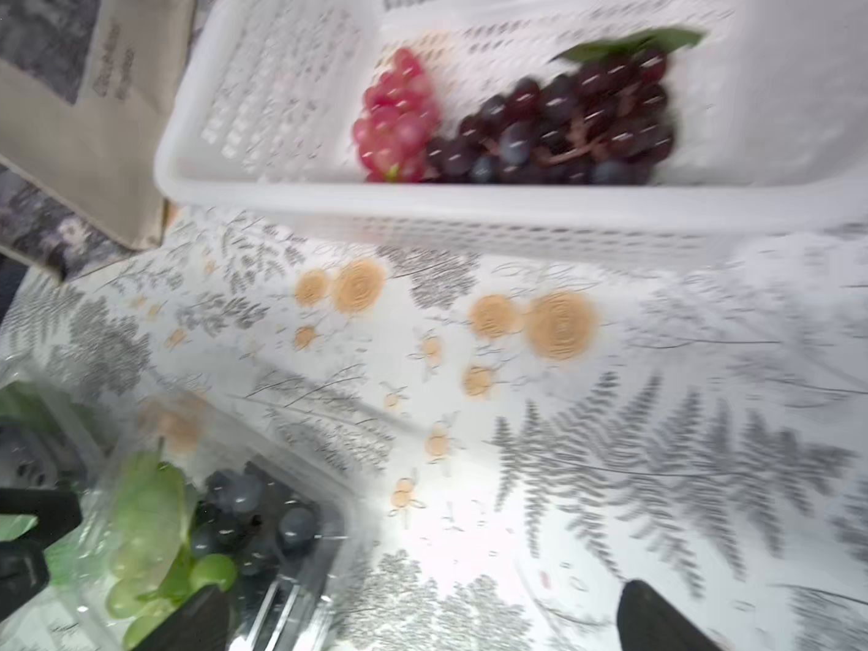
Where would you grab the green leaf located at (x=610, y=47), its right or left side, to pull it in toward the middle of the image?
Left.
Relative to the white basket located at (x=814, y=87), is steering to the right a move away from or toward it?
Toward.
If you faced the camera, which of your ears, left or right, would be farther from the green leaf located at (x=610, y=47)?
Right.
